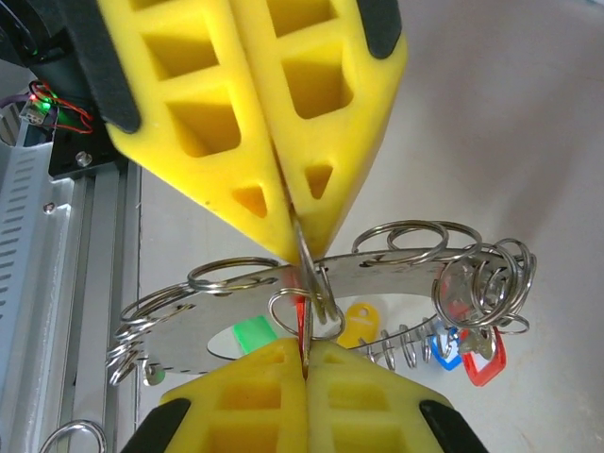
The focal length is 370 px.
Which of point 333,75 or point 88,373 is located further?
point 88,373

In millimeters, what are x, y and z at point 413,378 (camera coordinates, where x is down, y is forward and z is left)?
(90, 218, -67)

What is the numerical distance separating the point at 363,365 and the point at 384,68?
0.057 metres

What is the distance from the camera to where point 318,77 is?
0.212ft

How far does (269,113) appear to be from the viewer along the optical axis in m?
0.062

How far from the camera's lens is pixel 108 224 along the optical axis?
0.991 feet

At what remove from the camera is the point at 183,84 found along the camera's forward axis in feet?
0.199

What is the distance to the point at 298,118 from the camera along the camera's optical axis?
0.062 m

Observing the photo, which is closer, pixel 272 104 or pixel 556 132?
pixel 272 104

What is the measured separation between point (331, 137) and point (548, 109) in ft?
1.048

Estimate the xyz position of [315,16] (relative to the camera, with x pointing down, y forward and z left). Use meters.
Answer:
(-0.036, 0.063, -0.003)

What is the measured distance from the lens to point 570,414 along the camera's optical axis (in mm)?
200

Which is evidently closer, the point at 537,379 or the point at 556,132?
the point at 537,379

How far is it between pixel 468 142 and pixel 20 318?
36.7 cm

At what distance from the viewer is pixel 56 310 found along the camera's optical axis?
26.9 cm

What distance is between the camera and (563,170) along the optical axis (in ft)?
0.891

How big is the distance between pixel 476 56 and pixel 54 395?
17.04 inches

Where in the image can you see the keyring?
[396,272]
